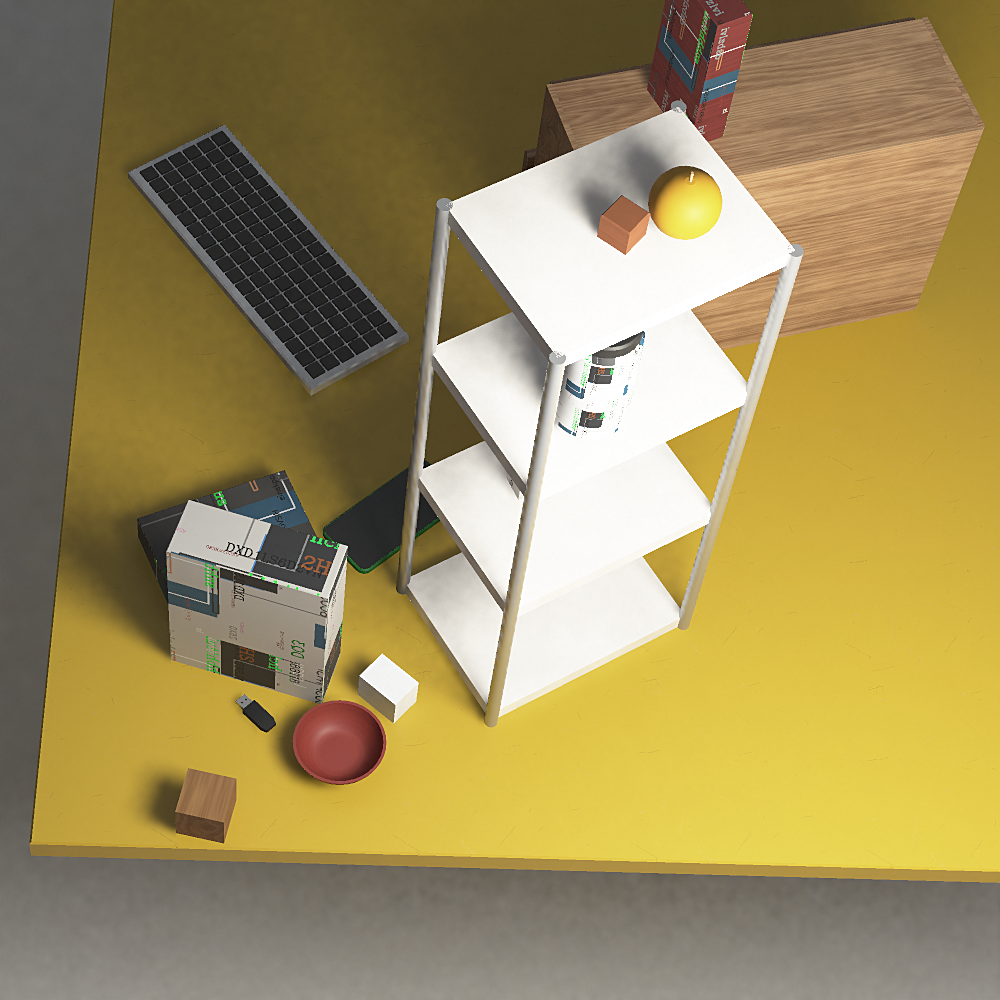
- How much distance separates the camera from the USB stick at pixel (256, 713) in metres? Number only.
= 2.5
- distance from camera to the spot at pixel (699, 412) in metres? Number only.
= 2.2
- Is distance camera to the box at pixel (700, 59) smaller than 2 meters? True or false?
= false
- What's the z-distance of the spot at pixel (198, 571) from the camera in metres? Number only.
= 2.3
- Check whether the distance from the camera to the block at pixel (387, 688) is below 6 meters. True or false?
= true
